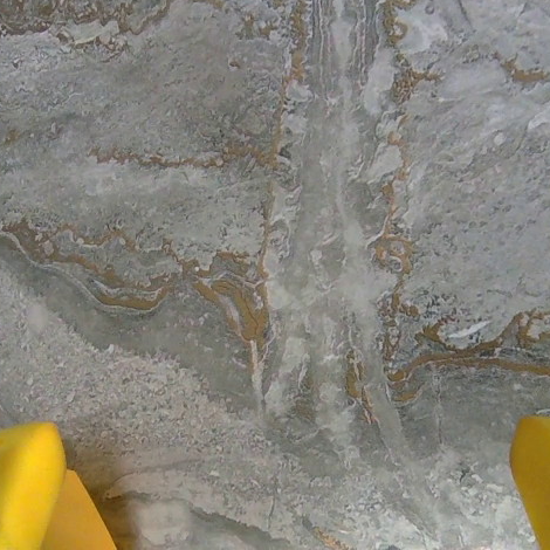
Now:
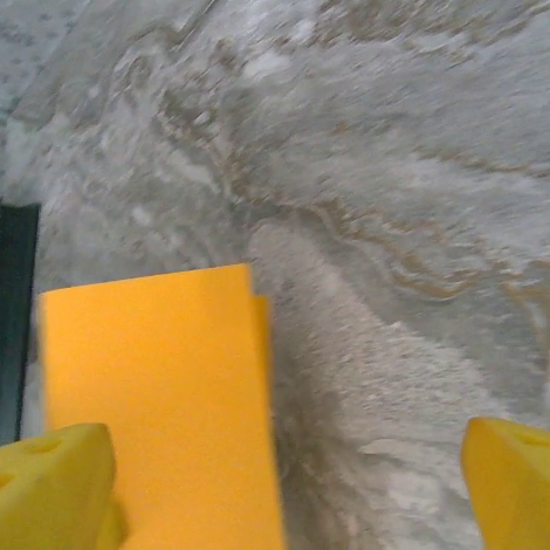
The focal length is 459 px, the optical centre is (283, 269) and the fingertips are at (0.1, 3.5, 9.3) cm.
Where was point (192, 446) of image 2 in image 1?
out of view
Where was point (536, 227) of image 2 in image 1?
[214, 219]
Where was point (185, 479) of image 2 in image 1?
out of view
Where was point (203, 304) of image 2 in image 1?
out of view
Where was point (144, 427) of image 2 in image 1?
out of view
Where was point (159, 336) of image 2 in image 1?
out of view
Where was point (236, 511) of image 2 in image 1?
out of view
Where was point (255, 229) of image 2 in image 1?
out of view
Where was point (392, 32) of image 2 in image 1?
[44, 22]
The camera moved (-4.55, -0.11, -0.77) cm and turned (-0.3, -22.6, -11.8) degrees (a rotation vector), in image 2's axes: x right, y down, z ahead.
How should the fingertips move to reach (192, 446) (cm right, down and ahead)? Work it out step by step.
In image 1: out of view, so can't triangulate
Estimated depth ≈ 17.5 cm
Right of the camera = (x − centre x) × depth / focal length = (192 − 283) × 17.5 / 459 = -3.5 cm
Down from the camera = (y − centre y) × depth / focal length = (446 − 269) × 17.5 / 459 = 6.7 cm
Offset = (right, down, depth) − fingertips = (-3.5, 6.7, 17.5) − (0.1, 3.5, 9.3) = (-3.6, 3.2, 8.2) cm
Between the fingers? no
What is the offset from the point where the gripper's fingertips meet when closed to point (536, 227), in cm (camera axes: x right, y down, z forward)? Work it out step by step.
In image 1: (214, 219)
Lens distortion: small
With the camera's turn undone = (214, 219) rotated by (0.3, 22.6, 11.8) degrees = (409, 221)
Shift in x = 409 − 536 = -127 px
Pixels from centre = 409 − 283 = 126 px
Depth = (focal length × move right − pixels from centre × move ahead) / shift = (459 × (-4.55) − 126 × (-0.77)) / (-127) = (-2088.45 − (-97.02)) / (-127) = -1991.43 / (-127) = 15.7 cm
Right of the camera = (x − centre x) × depth / focal length = (536 − 283) × 15.7 / 459 = 8.7 cm
Down from the camera = (y − centre y) × depth / focal length = (227 − 269) × 15.7 / 459 = -1.4 cm
Offset = (right, down, depth) − fingertips = (8.7, -1.4, 15.7) − (0.1, 3.5, 9.3) = (8.6, -4.9, 6.4) cm
Between the fingers? no
